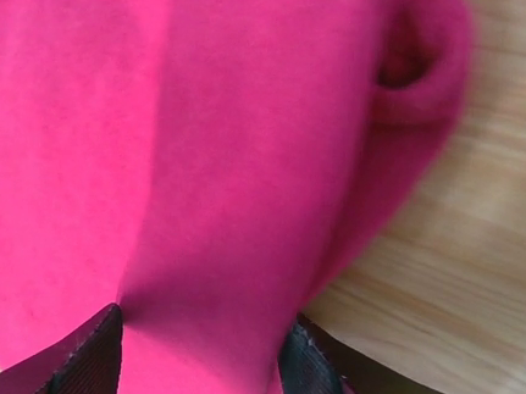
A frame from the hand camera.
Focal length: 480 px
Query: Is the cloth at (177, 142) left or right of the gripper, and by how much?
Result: left by 0.6 cm
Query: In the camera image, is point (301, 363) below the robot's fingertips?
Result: yes
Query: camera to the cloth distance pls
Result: ~12.5 cm
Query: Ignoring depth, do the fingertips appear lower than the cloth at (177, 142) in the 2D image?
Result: yes
